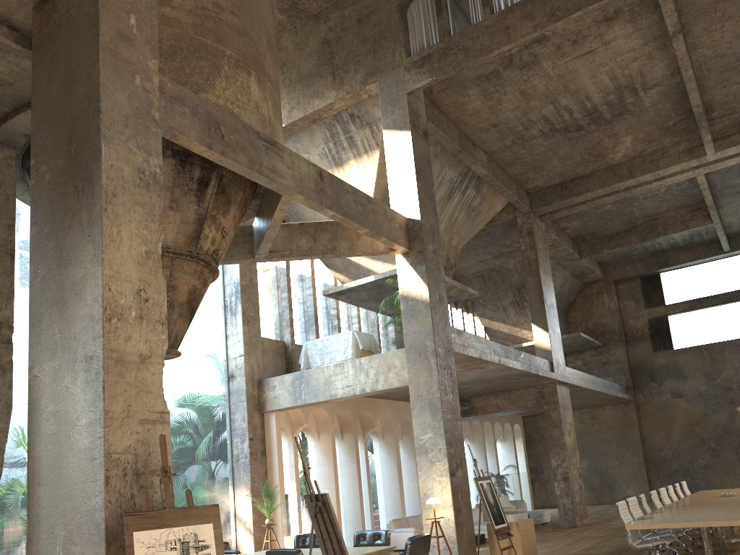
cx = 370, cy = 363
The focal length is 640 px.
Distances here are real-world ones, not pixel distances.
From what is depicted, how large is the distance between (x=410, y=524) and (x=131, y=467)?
11.5 meters

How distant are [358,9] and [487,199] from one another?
20.6 ft

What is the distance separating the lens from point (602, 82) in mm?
13237

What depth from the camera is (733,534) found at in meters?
11.8

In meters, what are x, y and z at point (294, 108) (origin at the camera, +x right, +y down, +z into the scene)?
(-1.62, -5.47, 13.65)

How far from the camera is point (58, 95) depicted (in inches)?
226

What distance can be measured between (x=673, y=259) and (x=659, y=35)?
14159 millimetres

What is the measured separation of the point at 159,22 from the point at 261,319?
2193 inches

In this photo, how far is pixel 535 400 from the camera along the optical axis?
17498 millimetres

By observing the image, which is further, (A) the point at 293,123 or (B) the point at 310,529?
(B) the point at 310,529

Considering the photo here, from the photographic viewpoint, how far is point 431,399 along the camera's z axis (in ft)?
36.3

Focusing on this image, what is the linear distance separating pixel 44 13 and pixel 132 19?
38.9 inches

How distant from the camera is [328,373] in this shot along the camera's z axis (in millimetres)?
12869

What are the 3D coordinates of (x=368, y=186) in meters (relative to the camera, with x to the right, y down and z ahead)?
(-0.04, -3.91, 14.05)

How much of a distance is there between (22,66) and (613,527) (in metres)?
15.2

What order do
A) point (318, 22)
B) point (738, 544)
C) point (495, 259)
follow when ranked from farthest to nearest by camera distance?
1. point (495, 259)
2. point (318, 22)
3. point (738, 544)

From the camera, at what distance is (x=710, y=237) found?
2334cm

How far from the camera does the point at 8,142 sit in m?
8.24

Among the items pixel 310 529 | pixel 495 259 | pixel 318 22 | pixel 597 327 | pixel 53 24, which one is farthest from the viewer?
pixel 310 529

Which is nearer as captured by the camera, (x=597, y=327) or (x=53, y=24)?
(x=53, y=24)

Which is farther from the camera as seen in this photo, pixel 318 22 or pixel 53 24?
pixel 318 22

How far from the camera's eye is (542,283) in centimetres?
1780

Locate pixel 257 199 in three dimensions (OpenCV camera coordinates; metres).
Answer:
(-1.85, -2.70, 10.44)
